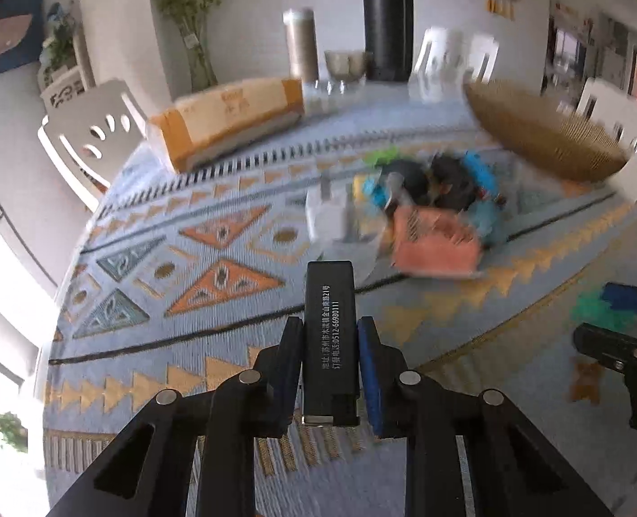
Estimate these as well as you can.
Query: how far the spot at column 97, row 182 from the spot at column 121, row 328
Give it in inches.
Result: 19.3 in
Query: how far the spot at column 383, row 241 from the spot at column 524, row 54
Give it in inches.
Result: 65.2 in
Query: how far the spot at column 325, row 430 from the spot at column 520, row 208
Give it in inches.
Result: 9.6 in
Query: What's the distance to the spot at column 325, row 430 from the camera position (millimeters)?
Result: 112 mm
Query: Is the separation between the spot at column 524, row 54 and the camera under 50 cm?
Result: no
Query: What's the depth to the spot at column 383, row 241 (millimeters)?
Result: 185 mm
